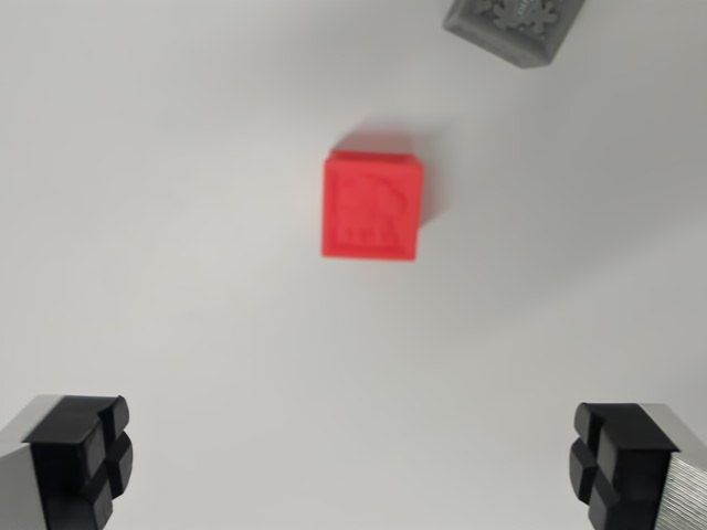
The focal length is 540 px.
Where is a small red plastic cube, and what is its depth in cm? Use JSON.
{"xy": [371, 188], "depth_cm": 30.5}
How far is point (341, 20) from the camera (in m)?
0.323
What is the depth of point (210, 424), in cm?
40.1
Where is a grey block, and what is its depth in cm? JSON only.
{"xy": [524, 32], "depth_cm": 27.8}
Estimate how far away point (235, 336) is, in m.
0.380
